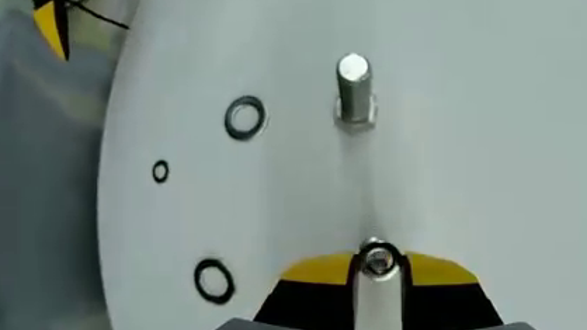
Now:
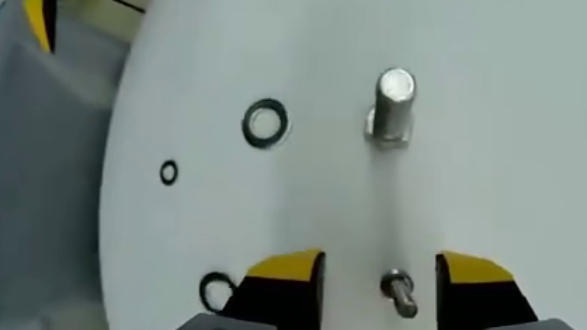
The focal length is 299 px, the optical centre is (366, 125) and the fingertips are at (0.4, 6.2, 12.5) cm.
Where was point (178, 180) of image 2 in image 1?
[168, 178]
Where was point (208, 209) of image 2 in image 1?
[198, 202]
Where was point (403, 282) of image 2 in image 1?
[381, 250]
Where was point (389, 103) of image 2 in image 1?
[350, 85]
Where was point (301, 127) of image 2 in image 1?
[277, 118]
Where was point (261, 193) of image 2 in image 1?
[245, 182]
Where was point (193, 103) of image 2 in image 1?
[178, 105]
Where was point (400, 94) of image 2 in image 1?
[356, 75]
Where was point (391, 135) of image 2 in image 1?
[357, 117]
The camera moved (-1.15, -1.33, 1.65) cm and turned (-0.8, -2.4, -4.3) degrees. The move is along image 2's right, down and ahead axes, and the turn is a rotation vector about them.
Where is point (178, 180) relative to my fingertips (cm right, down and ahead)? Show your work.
In image 1: (168, 178)
Lens distortion: too large to triangulate
Estimated depth ≈ 18.2 cm
Right of the camera ≈ -13.6 cm
Down from the camera ≈ 4.0 cm
From the fingertips = (right, down, depth) − fingertips = (-13.6, 4.0, 18.2) − (0.4, 6.2, 12.5) = (-14.0, -2.2, 5.7) cm
Between the fingers? no
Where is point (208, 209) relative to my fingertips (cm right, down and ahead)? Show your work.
In image 1: (198, 202)
Lens distortion: too large to triangulate
Estimated depth ≈ 17.7 cm
Right of the camera ≈ -10.8 cm
Down from the camera ≈ 5.7 cm
From the fingertips = (right, down, depth) − fingertips = (-10.8, 5.7, 17.7) − (0.4, 6.2, 12.5) = (-11.2, -0.5, 5.2) cm
Between the fingers? no
